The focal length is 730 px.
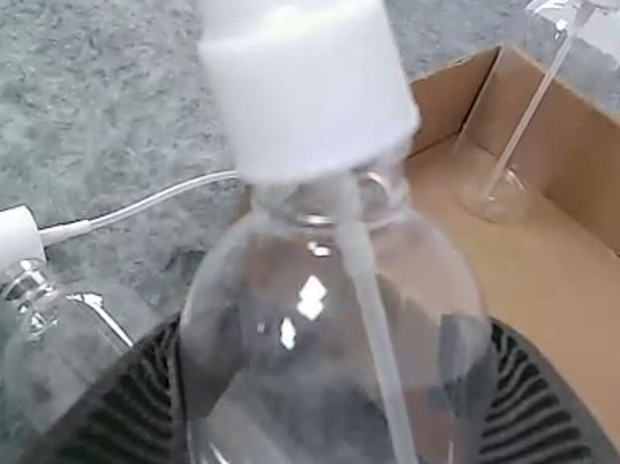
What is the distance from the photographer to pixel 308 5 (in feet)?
0.26

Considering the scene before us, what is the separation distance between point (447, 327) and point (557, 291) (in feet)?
1.05

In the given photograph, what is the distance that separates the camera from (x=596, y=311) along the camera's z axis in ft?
1.29

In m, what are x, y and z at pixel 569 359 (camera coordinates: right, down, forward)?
(0.132, 0.065, 0.371)

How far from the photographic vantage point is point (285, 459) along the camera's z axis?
10.2 centimetres

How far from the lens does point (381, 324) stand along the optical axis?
0.10 m

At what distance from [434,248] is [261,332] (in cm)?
2.6

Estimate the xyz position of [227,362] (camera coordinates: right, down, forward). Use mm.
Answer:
(-11, 18, 103)

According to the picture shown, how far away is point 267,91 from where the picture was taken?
0.267 ft

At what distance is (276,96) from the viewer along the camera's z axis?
0.08 m

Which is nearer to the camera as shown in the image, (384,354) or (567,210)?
(384,354)

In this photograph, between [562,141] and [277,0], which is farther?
[562,141]

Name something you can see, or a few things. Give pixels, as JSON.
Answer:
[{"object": "uncapped clear bottle", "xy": [59, 324]}]

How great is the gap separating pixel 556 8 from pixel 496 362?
0.879 feet

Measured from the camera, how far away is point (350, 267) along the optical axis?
9.3 cm

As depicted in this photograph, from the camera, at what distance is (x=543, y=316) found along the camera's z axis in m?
0.39
